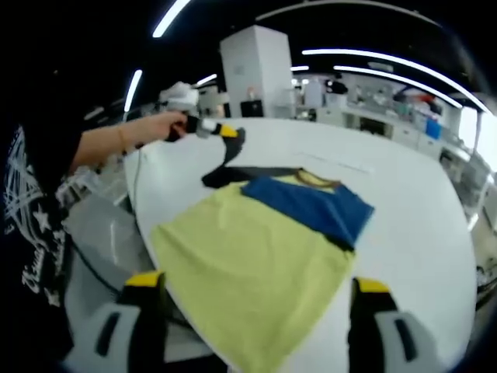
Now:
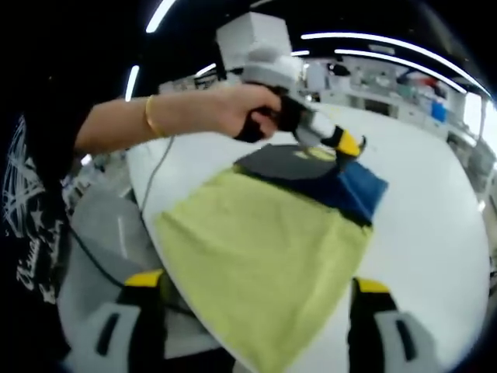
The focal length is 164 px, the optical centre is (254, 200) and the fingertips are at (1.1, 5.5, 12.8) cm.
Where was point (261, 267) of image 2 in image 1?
[250, 283]
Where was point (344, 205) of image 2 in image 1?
[329, 229]
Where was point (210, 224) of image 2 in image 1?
[203, 240]
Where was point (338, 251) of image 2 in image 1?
[322, 272]
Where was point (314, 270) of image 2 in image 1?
[299, 288]
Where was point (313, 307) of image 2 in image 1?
[297, 320]
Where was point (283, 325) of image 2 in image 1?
[269, 335]
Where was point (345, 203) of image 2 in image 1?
[330, 227]
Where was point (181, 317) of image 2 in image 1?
[176, 326]
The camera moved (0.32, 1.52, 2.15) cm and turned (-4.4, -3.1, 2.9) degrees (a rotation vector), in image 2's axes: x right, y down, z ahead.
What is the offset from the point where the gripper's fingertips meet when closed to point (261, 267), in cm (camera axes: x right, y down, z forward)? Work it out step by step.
In image 1: (250, 283)
Lens distortion: small
Without the rotation = (250, 283) rotated by (4.4, 3.1, -2.9) degrees = (263, 268)
Disparity in x = 263 - 261 = 2 px, too small to triangulate
Depth by eye: about 20.3 cm
Right of the camera: about 0.8 cm
Down from the camera: about 8.9 cm
Offset = (right, down, depth) - fingertips = (0.8, 8.9, 20.3) - (1.1, 5.5, 12.8) = (-0.3, 3.4, 7.5) cm
Is that point where the fingertips would close? no
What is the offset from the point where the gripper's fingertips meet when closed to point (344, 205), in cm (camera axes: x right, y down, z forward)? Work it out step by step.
In image 1: (329, 229)
Lens distortion: too large to triangulate
Depth by eye: about 24.4 cm
Right of the camera: about 14.9 cm
Down from the camera: about 0.9 cm
Offset = (right, down, depth) - fingertips = (14.9, 0.9, 24.4) - (1.1, 5.5, 12.8) = (13.8, -4.6, 11.6) cm
Is that point where the fingertips would close? no
